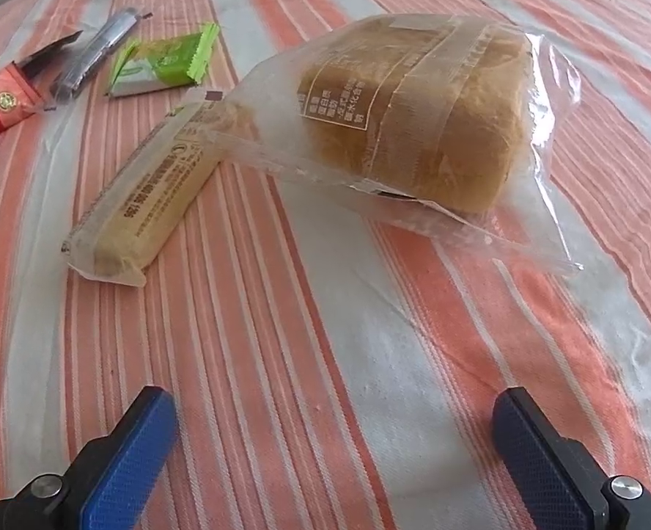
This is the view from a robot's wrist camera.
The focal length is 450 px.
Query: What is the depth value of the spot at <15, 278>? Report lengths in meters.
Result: That's 0.148 m.
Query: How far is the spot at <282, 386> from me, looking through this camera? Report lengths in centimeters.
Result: The camera is 12.3 cm from the spot at <282, 386>.
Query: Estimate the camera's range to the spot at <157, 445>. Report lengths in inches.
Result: Close to 4.0 in.
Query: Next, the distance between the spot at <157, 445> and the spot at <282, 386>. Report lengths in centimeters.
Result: Close to 3.9 cm.
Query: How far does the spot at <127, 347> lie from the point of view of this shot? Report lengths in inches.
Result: Close to 5.2 in.
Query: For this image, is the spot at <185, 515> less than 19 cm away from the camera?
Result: yes
